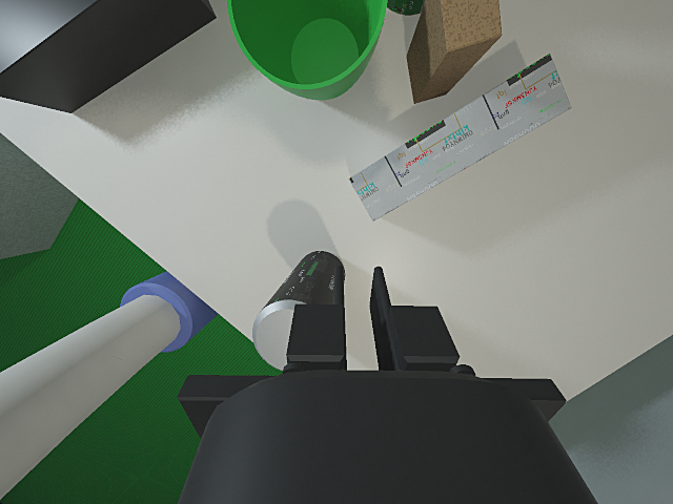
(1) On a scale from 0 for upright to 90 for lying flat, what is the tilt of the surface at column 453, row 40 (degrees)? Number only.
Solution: 89
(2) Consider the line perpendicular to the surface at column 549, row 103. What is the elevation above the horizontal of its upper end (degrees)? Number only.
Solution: 90
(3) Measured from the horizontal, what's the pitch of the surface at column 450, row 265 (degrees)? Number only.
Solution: 0
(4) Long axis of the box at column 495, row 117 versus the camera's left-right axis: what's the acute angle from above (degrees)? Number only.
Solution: 31
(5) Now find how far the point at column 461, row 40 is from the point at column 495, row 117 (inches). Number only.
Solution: 3
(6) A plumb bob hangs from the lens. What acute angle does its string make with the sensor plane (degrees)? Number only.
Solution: 74
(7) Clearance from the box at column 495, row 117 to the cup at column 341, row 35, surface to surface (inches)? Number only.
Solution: 2
